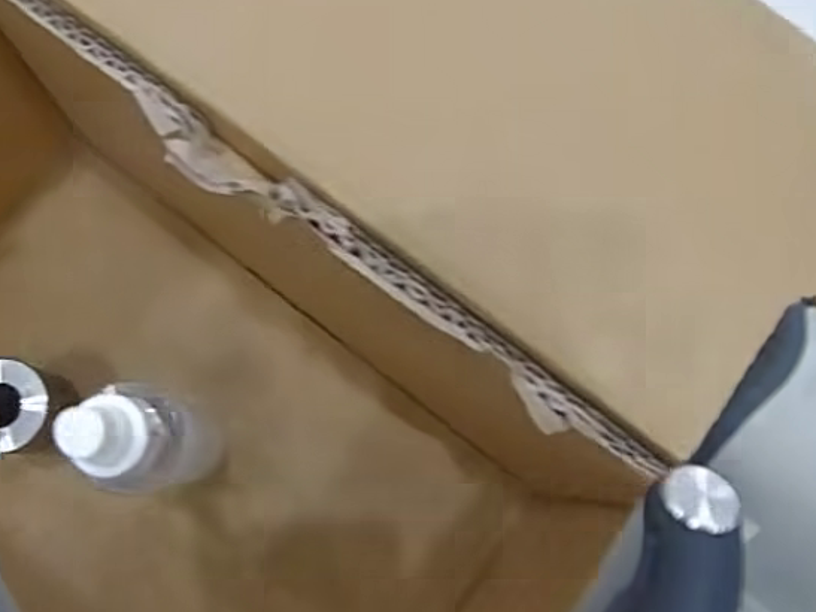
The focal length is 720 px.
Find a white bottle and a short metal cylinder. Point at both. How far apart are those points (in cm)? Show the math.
White bottle: at (130, 439), depth ≈ 21.6 cm
Short metal cylinder: at (18, 400), depth ≈ 29.9 cm
Offset across the image ≈ 7.1 cm
Depth offset = 29.9 - 21.6 = 8.3 cm
Total distance = √(offset across the image² + depth offset²) = √(7.1² + 8.3²) = 10.9 cm
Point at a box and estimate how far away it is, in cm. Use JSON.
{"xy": [249, 84], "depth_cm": 20.2}
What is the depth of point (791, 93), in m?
0.191
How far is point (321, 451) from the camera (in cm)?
32.7
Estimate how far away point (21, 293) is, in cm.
34.9
